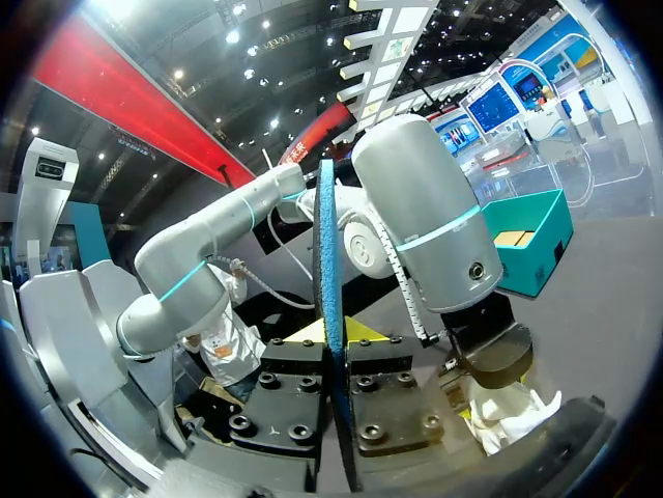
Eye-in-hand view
Operator: Tell me the distance from the viewpoint to point [256, 117].
Robot: I'd estimate 5.29 m.
Operator: Which is the more distant of point [470, 121] and point [179, 118]?
Robot: Point [470, 121] is more distant.
Operator: Which one's further back, point [457, 76] or point [209, 115]?
Robot: Point [457, 76], it's more distant.
Operator: What distance separates point [169, 216] from the camera?
Robot: Somewhere near 5.41 m.
Operator: What's the range from the camera to point [181, 204]?
Robot: It's roughly 5.58 m from the lens.
Operator: How far are point [256, 117] and point [470, 121] from each other?
Robot: Roughly 6.92 m in a straight line.
Operator: If you measured straight from point [179, 118] to point [181, 204] with a ruler, what would you get?
Robot: About 2.82 m, straight-line.
